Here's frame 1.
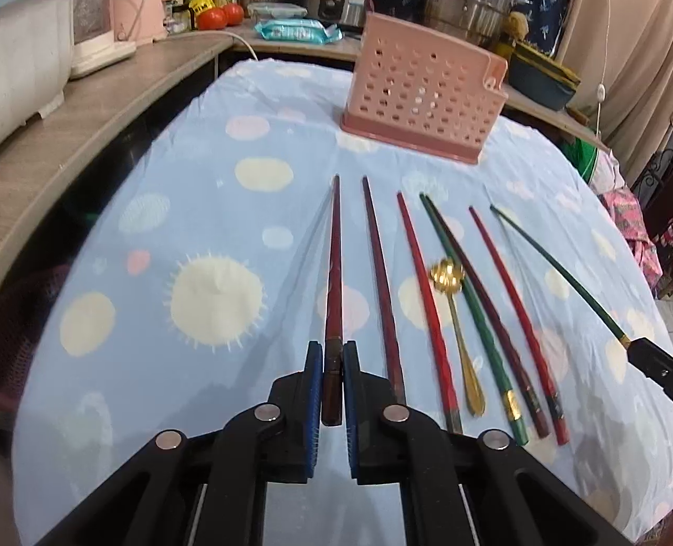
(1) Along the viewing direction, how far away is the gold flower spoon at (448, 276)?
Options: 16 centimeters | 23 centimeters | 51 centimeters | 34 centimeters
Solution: 23 centimeters
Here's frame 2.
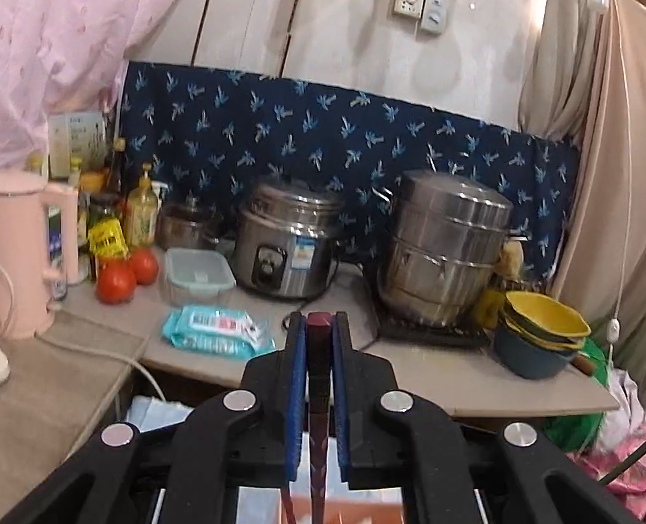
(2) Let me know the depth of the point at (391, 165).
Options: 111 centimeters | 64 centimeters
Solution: 111 centimeters
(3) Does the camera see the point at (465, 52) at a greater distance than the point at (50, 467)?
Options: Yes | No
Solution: Yes
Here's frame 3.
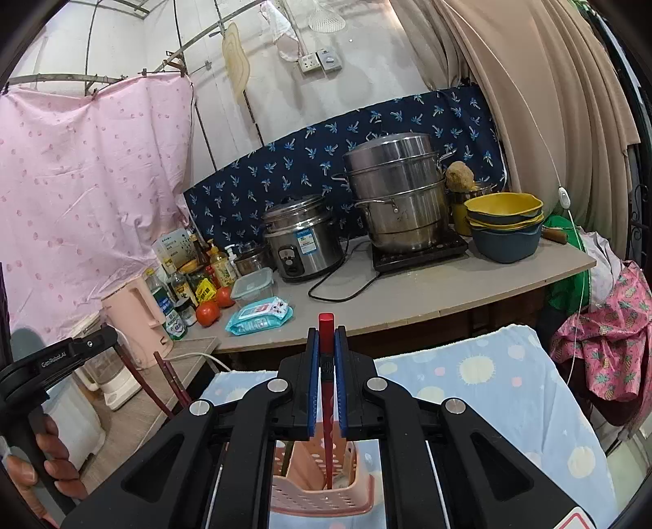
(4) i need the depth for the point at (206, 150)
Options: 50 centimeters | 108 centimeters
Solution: 108 centimeters
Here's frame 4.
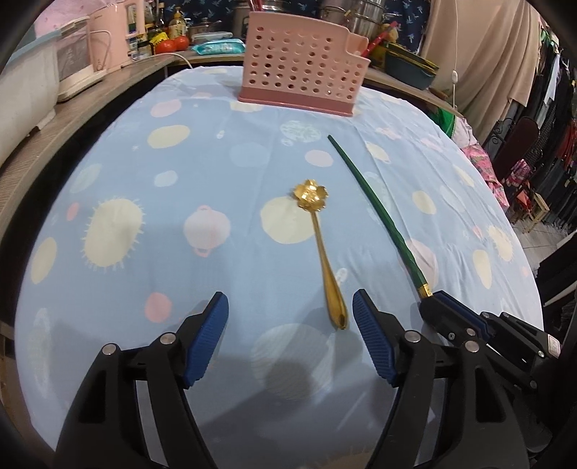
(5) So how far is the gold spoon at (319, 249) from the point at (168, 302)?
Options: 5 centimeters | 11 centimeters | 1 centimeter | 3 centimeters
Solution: 11 centimeters
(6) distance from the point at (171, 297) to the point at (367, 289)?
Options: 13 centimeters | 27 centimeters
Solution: 13 centimeters
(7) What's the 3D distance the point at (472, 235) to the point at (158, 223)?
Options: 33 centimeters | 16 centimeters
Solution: 33 centimeters
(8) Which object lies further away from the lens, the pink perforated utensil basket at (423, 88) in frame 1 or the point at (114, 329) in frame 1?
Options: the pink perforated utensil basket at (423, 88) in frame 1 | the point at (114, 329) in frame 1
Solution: the pink perforated utensil basket at (423, 88) in frame 1
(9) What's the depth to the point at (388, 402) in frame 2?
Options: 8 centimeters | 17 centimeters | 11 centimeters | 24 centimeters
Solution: 8 centimeters
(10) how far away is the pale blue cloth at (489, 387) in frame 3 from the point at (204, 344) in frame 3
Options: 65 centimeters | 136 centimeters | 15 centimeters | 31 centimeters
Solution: 65 centimeters
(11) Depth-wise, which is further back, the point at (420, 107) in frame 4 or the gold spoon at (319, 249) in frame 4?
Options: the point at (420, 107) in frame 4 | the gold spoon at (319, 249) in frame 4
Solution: the point at (420, 107) in frame 4
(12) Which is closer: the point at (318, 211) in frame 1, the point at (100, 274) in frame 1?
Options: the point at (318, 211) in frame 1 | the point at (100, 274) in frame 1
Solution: the point at (100, 274) in frame 1
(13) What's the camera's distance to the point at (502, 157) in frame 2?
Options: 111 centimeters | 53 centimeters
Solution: 111 centimeters
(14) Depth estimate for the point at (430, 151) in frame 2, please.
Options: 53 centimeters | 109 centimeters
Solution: 109 centimeters
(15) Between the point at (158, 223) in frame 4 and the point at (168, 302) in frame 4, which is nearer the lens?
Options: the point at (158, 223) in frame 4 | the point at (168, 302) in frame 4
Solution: the point at (168, 302) in frame 4
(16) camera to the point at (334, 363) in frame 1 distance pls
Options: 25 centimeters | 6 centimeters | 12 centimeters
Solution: 12 centimeters
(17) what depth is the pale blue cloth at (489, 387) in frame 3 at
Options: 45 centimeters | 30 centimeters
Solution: 30 centimeters
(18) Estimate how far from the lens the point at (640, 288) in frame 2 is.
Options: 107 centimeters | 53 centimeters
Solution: 107 centimeters
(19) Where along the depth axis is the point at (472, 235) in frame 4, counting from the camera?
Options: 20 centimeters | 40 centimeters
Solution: 20 centimeters
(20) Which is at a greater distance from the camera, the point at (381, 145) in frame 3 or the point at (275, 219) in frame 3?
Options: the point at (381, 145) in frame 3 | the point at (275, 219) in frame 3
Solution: the point at (275, 219) in frame 3
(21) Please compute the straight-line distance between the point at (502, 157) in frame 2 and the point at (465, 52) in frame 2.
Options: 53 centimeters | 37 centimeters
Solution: 37 centimeters
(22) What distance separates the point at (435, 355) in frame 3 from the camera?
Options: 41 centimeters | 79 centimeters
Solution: 41 centimeters
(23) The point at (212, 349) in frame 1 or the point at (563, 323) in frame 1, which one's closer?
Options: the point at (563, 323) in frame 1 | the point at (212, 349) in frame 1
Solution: the point at (212, 349) in frame 1
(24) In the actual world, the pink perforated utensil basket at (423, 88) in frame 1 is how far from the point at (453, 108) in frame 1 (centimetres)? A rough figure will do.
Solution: 4 centimeters
